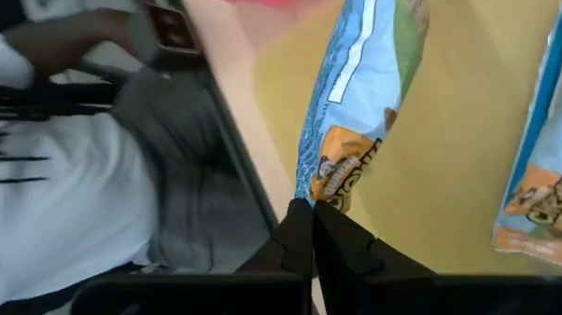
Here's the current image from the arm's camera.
Operator: how far the bar at (356, 102) from the point at (375, 20)
Robot: 3 cm
Operator: Give the 3D distance separating the point at (484, 261) and the point at (18, 66).
Robot: 80 cm
Operator: What's the distance from my viewpoint to the bar at (356, 102)?
Robot: 11 cm
Operator: Tell me how far it is between the point at (492, 175) and the point at (440, 61).
Robot: 7 cm
